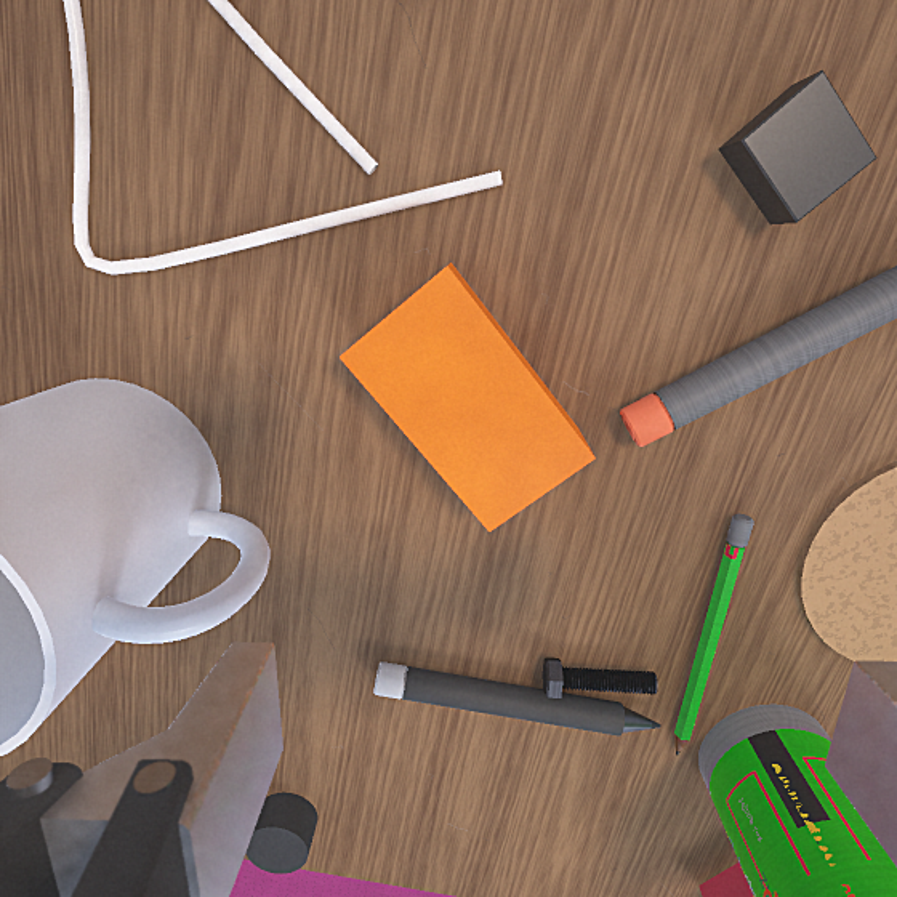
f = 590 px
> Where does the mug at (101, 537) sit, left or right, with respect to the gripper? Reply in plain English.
Horizontally, the mug at (101, 537) is offset from the gripper to the left.
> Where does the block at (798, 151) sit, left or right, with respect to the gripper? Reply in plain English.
Horizontally, the block at (798, 151) is offset from the gripper to the right.
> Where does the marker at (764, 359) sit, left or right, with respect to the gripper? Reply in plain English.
Horizontally, the marker at (764, 359) is offset from the gripper to the right.
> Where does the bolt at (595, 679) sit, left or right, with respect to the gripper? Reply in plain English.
Horizontally, the bolt at (595, 679) is offset from the gripper to the right.
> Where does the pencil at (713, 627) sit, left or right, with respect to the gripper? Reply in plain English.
Horizontally, the pencil at (713, 627) is offset from the gripper to the right.
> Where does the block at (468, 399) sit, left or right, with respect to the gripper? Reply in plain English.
Horizontally, the block at (468, 399) is offset from the gripper to the left.
